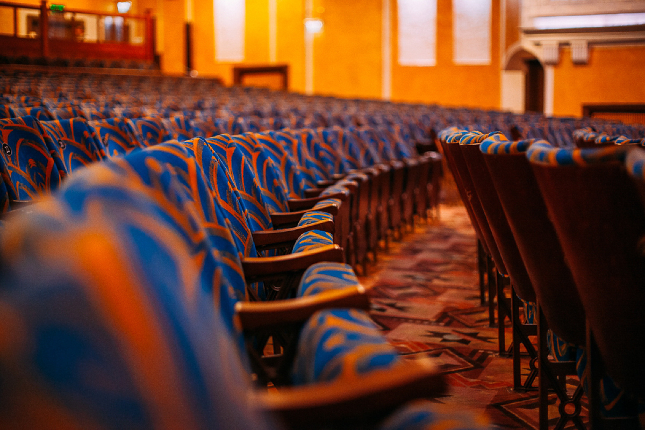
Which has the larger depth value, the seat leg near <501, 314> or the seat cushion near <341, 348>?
The seat leg
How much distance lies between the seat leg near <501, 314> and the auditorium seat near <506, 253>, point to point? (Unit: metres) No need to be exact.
0.79 metres
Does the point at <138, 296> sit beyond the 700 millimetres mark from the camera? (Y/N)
Y
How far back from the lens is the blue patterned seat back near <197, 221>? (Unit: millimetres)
2002 millimetres
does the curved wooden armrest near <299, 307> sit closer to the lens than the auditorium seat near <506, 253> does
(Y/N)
Y
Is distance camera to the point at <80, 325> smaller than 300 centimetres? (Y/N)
Y
